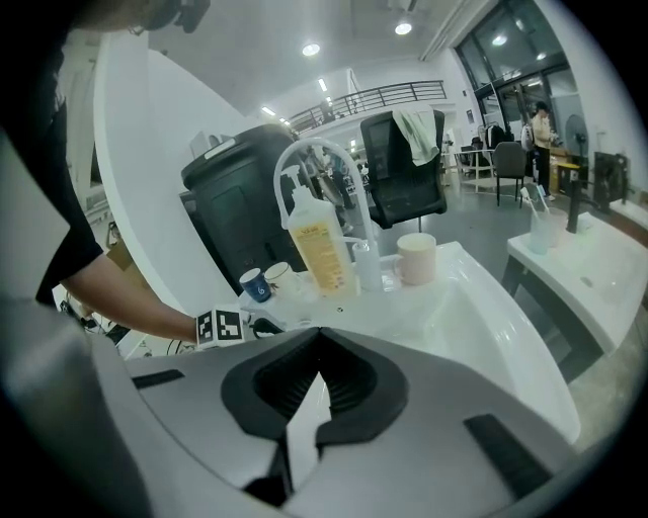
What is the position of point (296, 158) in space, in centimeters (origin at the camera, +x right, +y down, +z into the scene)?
(-11.0, -40.9, 58.8)

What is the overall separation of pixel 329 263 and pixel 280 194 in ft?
0.664

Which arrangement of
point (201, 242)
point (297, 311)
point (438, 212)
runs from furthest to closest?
point (438, 212) > point (201, 242) > point (297, 311)

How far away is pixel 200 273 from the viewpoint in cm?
53.8

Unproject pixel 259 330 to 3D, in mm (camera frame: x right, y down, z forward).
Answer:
(-141, 174, 312)

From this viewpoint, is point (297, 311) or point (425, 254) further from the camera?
point (297, 311)

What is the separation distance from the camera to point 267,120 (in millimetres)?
4230

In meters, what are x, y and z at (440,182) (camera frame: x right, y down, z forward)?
(0.749, -0.449, 0.769)

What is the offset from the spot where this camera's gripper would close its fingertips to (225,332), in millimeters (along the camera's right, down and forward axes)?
(-152, 77, 105)

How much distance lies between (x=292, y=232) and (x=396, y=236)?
5.062ft

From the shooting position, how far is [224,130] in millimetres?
1598

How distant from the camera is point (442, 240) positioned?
123.3cm

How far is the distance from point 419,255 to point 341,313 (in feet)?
0.740

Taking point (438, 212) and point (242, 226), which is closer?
point (242, 226)

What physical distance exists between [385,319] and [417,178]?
88.0 cm

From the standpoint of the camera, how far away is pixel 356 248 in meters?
0.326

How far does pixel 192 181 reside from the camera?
1.621 ft

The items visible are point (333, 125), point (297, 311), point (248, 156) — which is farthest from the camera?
point (333, 125)

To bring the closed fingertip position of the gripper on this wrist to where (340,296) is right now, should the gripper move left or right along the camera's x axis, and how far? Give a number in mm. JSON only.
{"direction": "right", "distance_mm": 54}

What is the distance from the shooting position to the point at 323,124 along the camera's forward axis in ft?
14.604

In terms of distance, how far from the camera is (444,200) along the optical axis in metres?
0.772

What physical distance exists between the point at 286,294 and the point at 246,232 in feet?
1.221

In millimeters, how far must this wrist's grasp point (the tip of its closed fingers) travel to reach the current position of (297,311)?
323

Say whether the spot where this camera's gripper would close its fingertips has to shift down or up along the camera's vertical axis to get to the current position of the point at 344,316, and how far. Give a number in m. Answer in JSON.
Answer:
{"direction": "down", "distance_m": 0.099}

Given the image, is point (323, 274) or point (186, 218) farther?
point (186, 218)

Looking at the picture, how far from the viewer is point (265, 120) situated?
165.44 inches

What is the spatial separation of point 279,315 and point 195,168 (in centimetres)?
61.5
